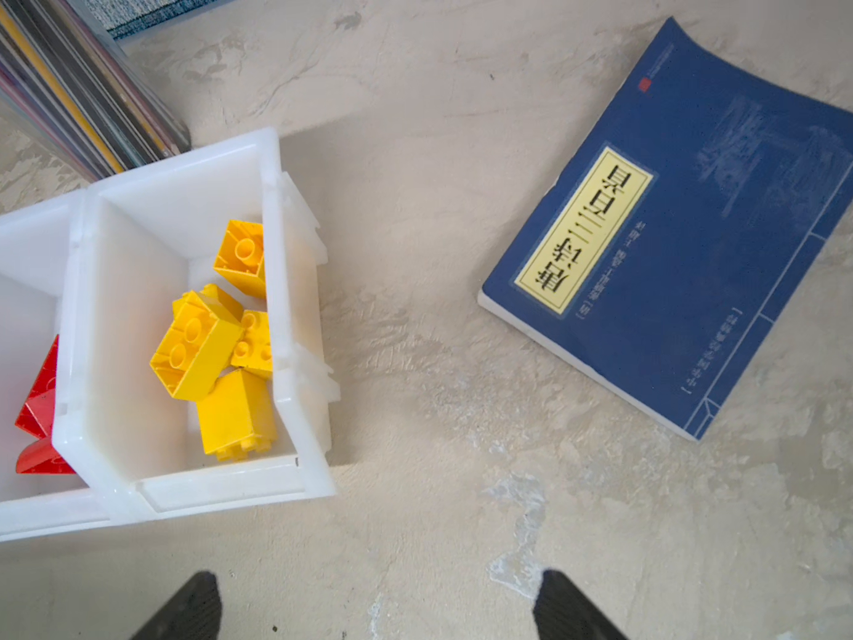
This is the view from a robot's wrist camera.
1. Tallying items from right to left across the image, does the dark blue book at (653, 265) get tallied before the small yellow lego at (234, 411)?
yes
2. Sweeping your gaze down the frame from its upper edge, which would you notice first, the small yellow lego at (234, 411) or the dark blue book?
the dark blue book
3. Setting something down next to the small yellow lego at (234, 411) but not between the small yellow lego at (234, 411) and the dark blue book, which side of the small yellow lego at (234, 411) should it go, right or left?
left
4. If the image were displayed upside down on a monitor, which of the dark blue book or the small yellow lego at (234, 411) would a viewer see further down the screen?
the dark blue book
